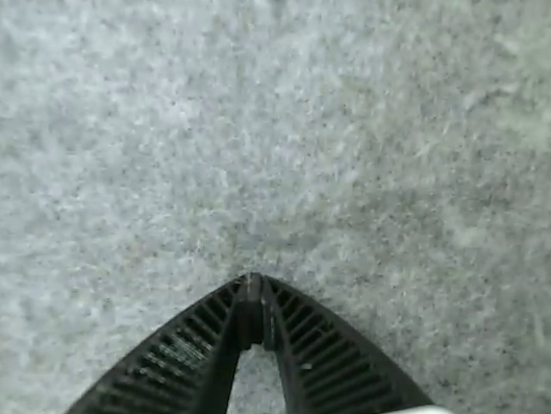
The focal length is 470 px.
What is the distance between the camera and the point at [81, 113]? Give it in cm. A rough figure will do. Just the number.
12
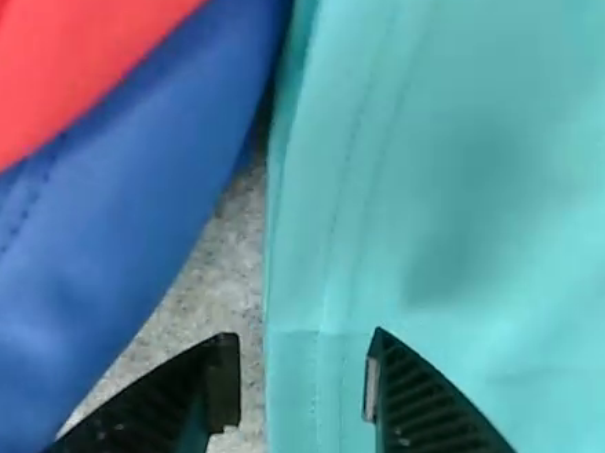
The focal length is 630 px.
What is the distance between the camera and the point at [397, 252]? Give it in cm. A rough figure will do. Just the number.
12
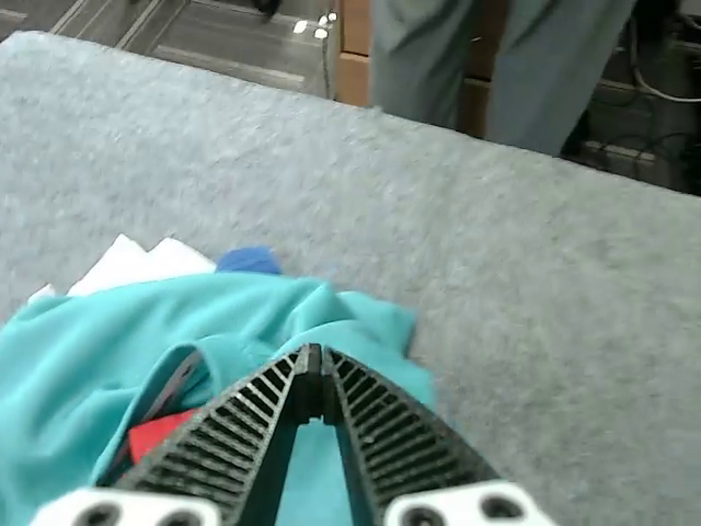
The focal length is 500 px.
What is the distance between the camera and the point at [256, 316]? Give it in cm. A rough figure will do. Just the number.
26
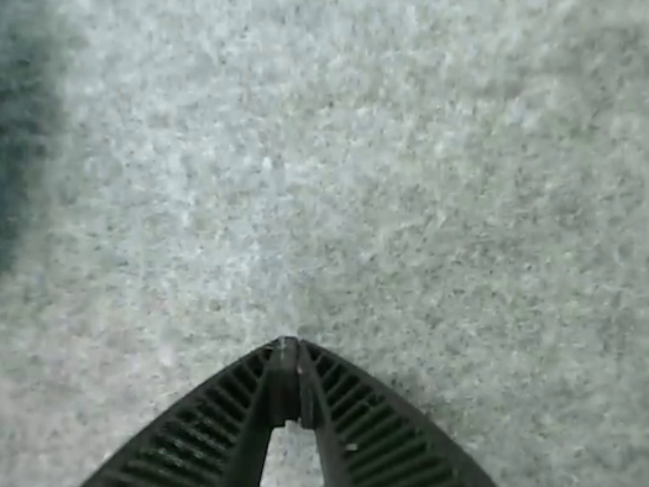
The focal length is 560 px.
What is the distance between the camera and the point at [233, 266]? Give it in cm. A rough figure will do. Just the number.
13
